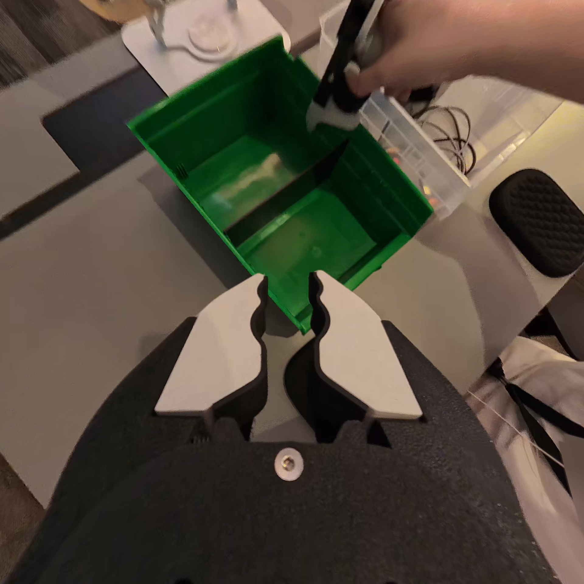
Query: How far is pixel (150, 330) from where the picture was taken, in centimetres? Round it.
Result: Somewhere near 33 centimetres.
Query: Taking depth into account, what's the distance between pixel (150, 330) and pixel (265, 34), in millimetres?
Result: Roughly 502 millimetres in a straight line.
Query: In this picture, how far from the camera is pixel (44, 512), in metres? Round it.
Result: The depth is 0.88 metres.
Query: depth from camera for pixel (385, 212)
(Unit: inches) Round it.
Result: Pixel (385, 212) sits about 13 inches away.
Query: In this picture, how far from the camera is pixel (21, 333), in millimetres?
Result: Roughly 308 millimetres.
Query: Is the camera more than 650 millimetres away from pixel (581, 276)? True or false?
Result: true
